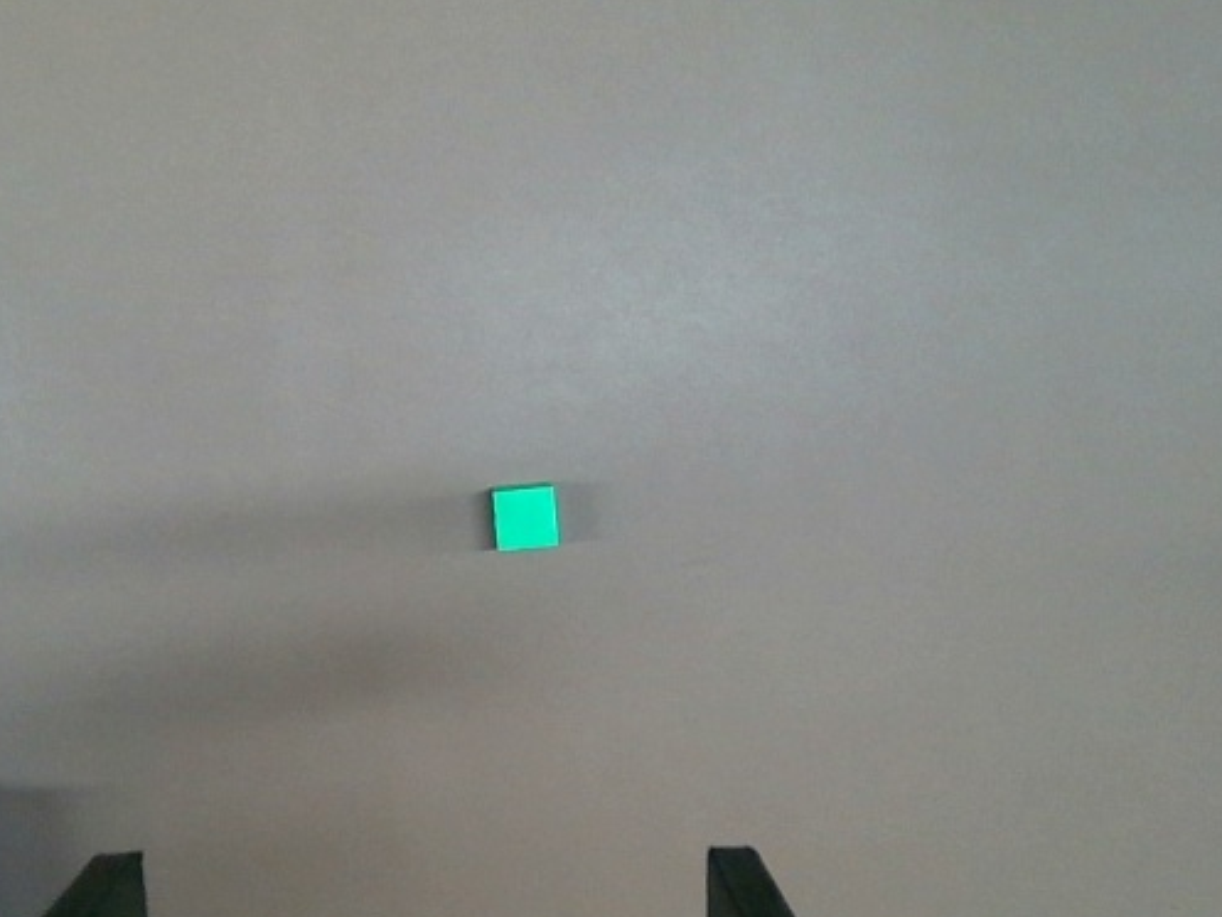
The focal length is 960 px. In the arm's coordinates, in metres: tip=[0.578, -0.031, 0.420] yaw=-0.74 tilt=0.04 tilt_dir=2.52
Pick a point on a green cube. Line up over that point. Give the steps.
Green cube: pixel (524, 505)
Spot straight below the gripper: (491, 534)
Gap right in the image ≈ 0.021 m
Gap up in the image ≈ 0.020 m
Image right, in the arm's axes = (cos(yaw), sin(yaw)) = (cos(-0.74), sin(-0.74)) = (0.738, -0.674)
Image up, in the arm's axes = (-sin(yaw), cos(yaw)) = (0.674, 0.738)
Move = gap right × image right + gap up × image up = 0.021 × (0.738, -0.674) + 0.020 × (0.674, 0.738) = (0.029, 0.001) m
Target = tip + move = (0.578, -0.031) + (0.029, 0.001) = (0.607, -0.030) m
Distance to move = √(0.029² + 0.001²) = 0.029 m
Already lined up (within 0.02 m)? 0.029 ≥ 0.02, so no
